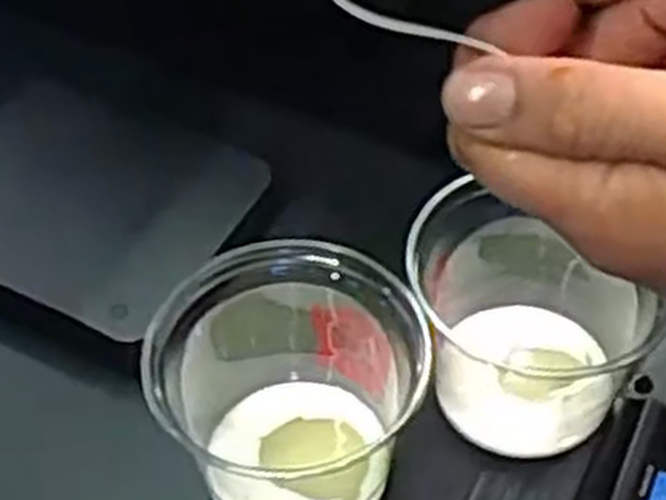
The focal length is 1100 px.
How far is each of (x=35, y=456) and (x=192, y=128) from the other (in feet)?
0.64

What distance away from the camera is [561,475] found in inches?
17.09

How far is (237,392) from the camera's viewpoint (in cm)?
44.5

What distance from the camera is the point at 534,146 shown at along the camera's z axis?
0.822 ft

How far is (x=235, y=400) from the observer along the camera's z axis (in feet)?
1.46

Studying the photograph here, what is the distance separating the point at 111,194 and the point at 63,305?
0.07m

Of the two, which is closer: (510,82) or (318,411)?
(510,82)

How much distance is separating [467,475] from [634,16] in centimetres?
22.5

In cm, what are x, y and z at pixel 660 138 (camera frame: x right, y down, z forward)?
(6.8, -2.3, 22.9)

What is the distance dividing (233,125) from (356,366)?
20.6cm

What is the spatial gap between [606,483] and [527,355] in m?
0.06

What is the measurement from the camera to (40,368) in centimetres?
51.0

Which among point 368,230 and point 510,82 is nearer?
point 510,82

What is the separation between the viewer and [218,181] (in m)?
0.55

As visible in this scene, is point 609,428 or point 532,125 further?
point 609,428

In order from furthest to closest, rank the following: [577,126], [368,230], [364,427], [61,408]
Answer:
[368,230] > [61,408] > [364,427] > [577,126]

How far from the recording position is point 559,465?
0.43m

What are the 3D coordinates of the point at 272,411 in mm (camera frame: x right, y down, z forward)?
(-24, 65, 440)

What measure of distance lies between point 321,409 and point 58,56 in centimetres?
33.9

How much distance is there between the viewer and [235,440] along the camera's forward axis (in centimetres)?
43.3

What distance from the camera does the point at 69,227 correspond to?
1.702 ft

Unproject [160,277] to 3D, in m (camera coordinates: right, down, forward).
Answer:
(-0.080, 0.013, 0.509)

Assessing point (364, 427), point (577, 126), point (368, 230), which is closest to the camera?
point (577, 126)
